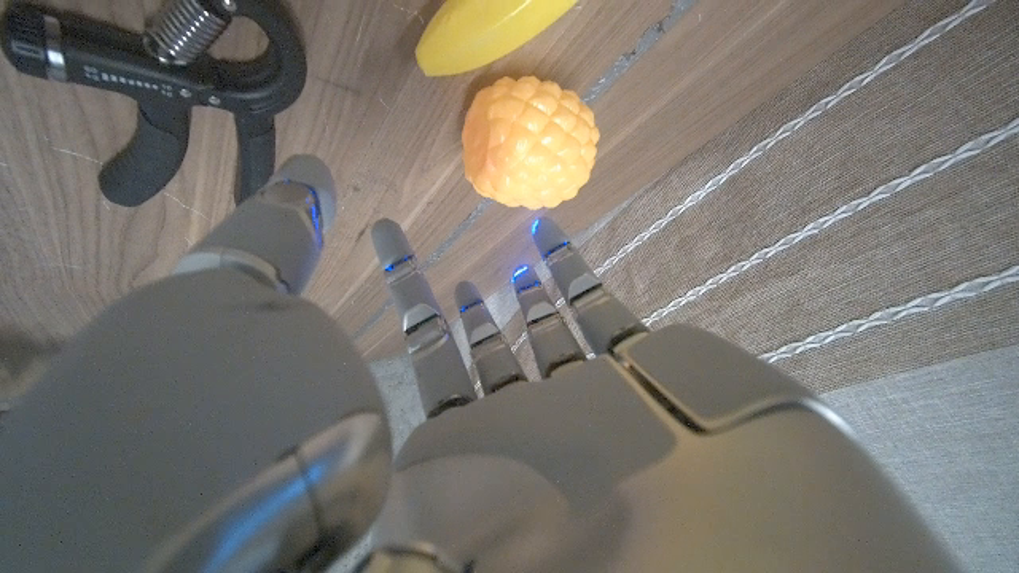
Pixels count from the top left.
Which sits in front relative to the camera, the bumpy orange-yellow toy fruit or the black hand grip exerciser?
Answer:
That's the black hand grip exerciser.
Give your best guess for how wide the bumpy orange-yellow toy fruit is.
Answer:
9.3 cm
